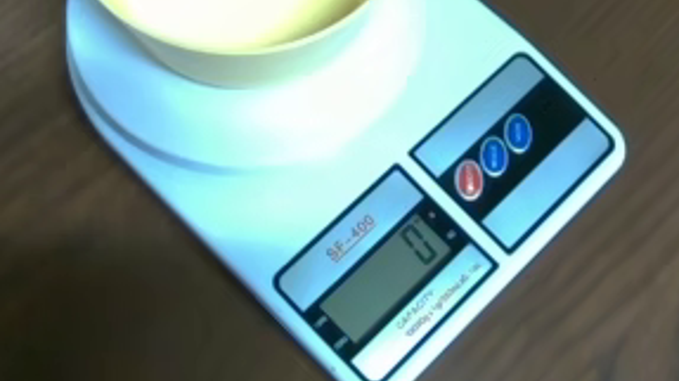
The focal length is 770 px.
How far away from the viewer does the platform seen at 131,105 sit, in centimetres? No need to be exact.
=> 29
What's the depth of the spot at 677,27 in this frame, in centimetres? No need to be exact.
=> 35
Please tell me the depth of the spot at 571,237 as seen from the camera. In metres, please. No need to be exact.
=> 0.31
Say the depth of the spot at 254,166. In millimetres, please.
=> 288
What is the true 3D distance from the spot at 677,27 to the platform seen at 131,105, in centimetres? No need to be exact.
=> 24
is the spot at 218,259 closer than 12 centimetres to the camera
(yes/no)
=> No.
